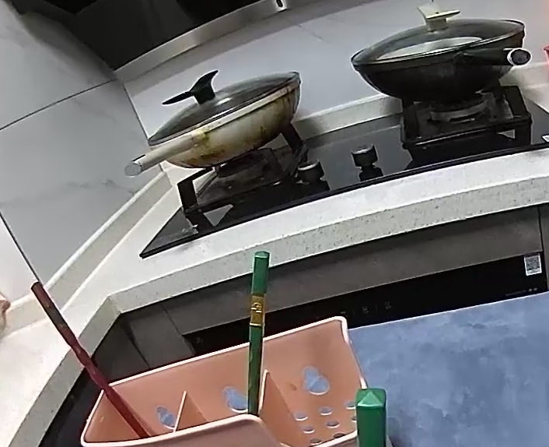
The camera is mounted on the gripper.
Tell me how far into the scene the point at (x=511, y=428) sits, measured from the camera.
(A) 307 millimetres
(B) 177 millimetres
A
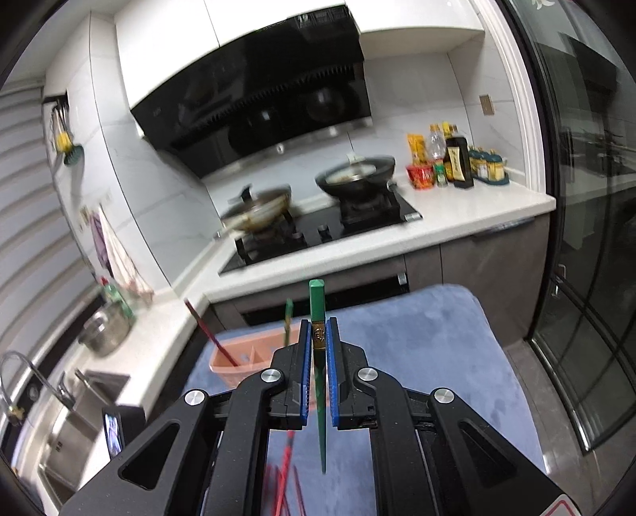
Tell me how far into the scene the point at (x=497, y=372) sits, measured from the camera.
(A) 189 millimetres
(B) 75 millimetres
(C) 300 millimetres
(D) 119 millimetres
C
